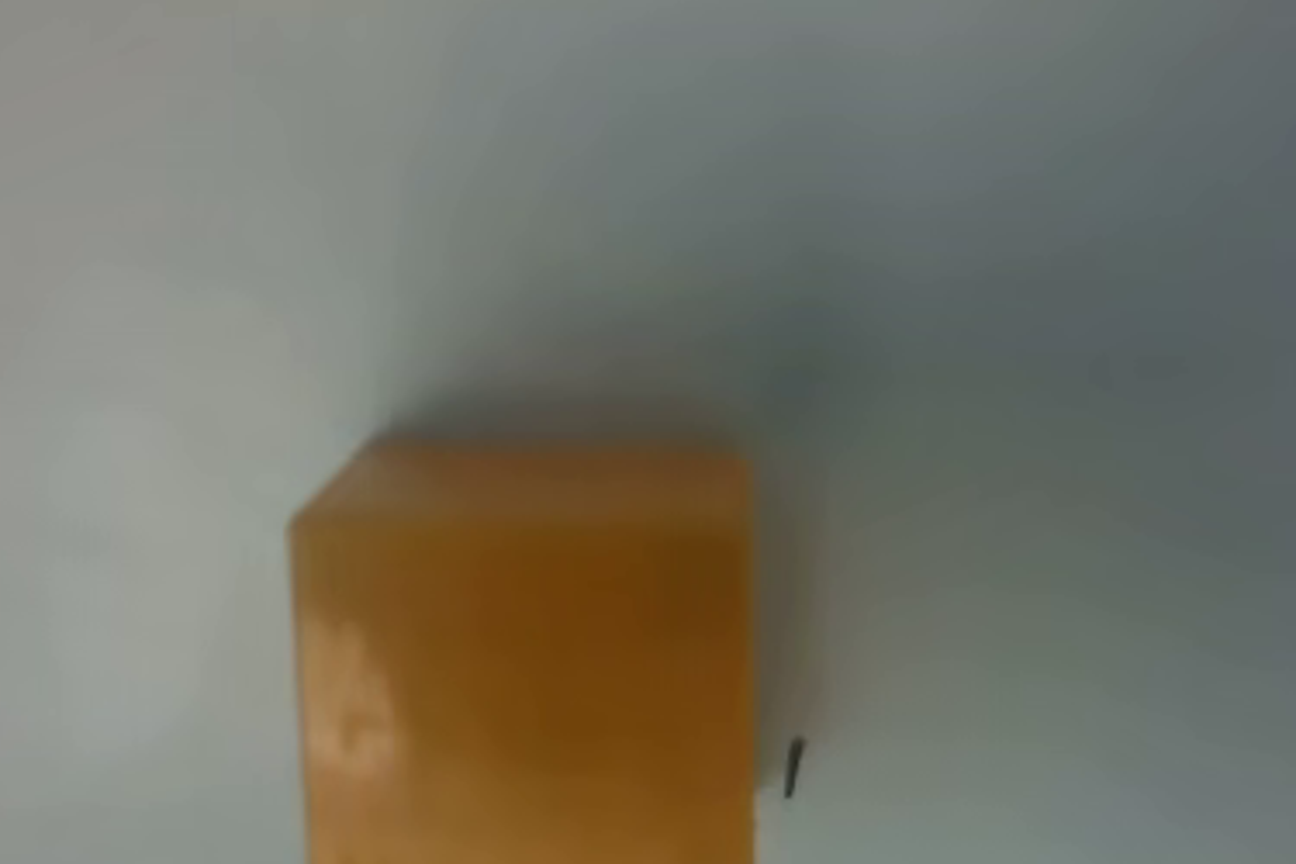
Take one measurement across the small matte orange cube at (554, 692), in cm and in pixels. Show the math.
Physical size ≈ 3.8 cm
Opposite edges: (298, 692), (755, 692)
Apparent size = 755 − 298 = 457 px
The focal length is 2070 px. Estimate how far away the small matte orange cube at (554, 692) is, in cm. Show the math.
Depth = focal length × physical size ÷ apparent size = 2070 × 3.8 ÷ 457 = 17.2 cm
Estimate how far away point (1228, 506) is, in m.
0.21
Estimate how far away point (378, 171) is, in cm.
20.6
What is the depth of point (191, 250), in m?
0.21
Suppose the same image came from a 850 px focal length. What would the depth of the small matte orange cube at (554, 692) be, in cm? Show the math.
Depth = focal length × physical size ÷ apparent size = 850 × 3.8 ÷ 457 = 7.1 cm
